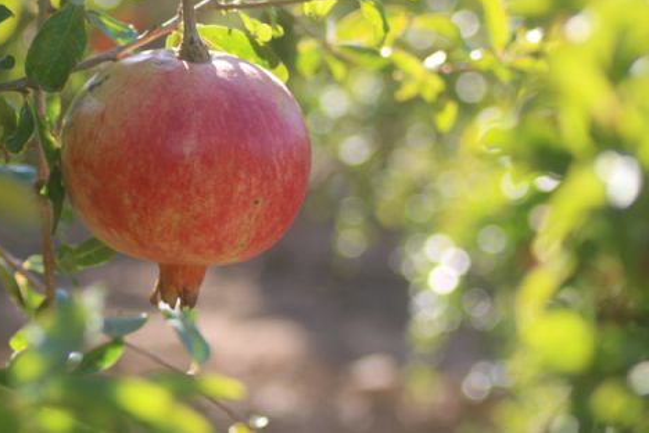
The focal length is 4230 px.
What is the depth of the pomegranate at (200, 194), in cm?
140.4
